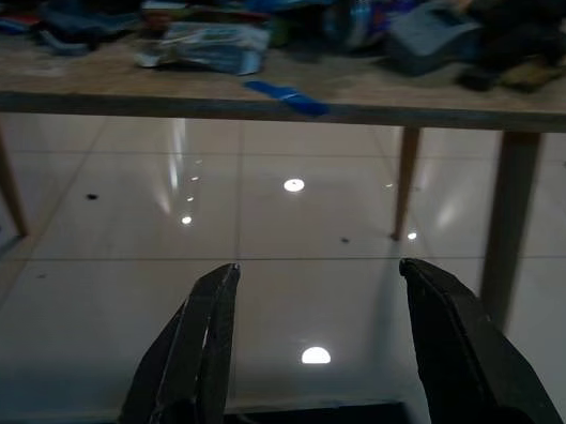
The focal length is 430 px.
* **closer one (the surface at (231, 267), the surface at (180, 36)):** the surface at (231, 267)
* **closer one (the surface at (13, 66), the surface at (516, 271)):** the surface at (13, 66)
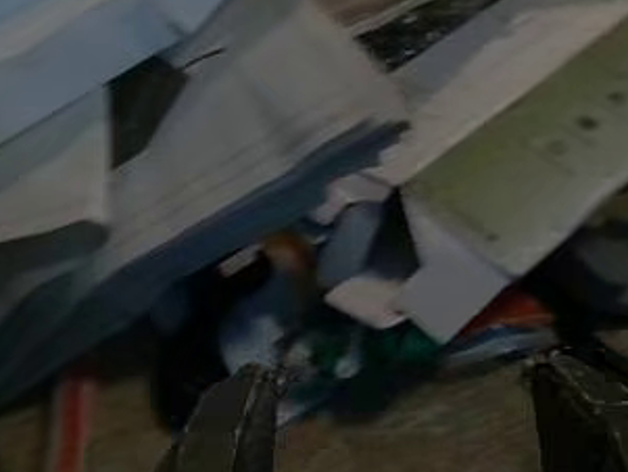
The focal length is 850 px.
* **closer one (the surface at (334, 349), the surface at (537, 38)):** the surface at (334, 349)
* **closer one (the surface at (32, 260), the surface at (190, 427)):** the surface at (190, 427)
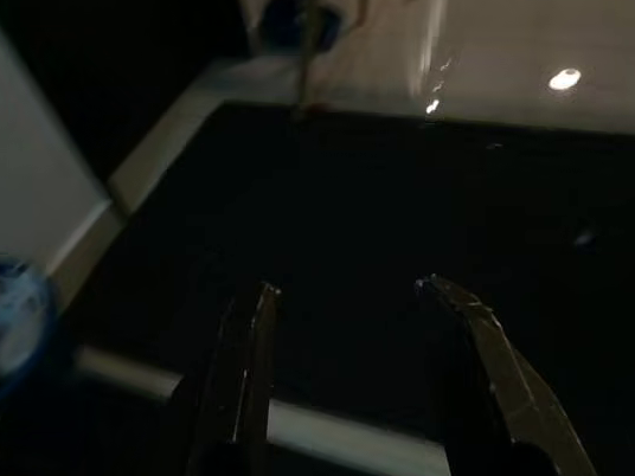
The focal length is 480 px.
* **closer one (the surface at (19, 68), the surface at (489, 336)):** the surface at (489, 336)
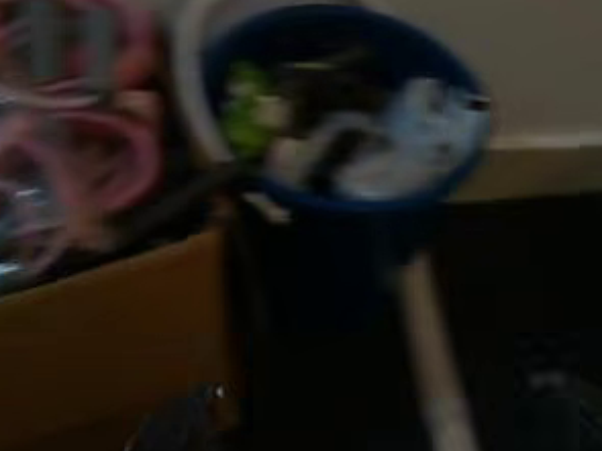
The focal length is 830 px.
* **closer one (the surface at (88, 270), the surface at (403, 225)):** the surface at (88, 270)
